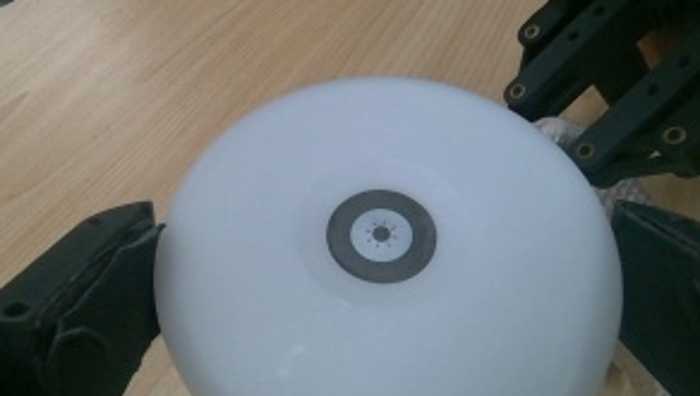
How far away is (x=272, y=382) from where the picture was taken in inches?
2.75

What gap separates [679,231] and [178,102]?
0.254 metres

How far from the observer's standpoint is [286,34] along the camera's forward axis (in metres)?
0.311

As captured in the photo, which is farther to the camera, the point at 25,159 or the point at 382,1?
the point at 382,1

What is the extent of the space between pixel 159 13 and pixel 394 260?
305mm

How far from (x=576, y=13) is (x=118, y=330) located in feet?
0.546

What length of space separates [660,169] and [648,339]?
0.086 metres

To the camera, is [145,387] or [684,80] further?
[145,387]

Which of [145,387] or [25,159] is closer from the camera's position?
[145,387]

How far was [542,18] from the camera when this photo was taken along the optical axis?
0.176m

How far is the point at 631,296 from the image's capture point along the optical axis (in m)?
0.084

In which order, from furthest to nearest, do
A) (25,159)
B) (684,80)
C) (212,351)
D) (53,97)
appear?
(53,97) → (25,159) → (684,80) → (212,351)

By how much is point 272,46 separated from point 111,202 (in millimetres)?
130

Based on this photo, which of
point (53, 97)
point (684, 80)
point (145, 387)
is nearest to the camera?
point (684, 80)

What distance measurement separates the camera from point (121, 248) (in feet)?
0.251

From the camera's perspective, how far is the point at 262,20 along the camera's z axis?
31.9 cm

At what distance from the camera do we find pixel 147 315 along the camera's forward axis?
82mm

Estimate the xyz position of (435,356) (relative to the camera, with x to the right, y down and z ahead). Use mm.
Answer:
(12, 22, 72)

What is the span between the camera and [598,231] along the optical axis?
0.082 meters

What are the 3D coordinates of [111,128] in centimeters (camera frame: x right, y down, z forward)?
(-12.7, -3.7, 26.9)

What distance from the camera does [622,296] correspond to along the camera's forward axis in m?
0.082

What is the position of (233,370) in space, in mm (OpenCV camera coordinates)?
(-16, 24, 71)
